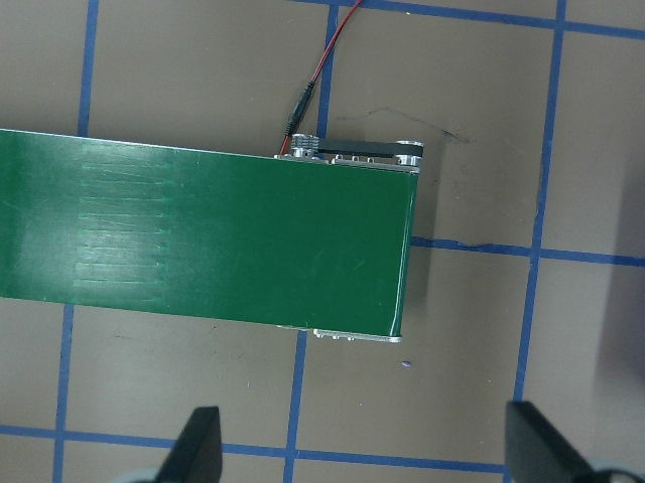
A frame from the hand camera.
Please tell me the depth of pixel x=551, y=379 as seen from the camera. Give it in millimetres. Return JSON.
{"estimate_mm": 501}

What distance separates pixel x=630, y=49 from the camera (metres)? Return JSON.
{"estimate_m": 0.485}

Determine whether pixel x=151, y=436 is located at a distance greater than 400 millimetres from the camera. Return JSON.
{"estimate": true}

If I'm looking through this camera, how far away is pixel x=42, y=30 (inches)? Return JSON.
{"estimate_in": 18.3}

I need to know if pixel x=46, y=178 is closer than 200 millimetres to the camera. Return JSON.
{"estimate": false}

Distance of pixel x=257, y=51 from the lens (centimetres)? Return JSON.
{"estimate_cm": 47.3}

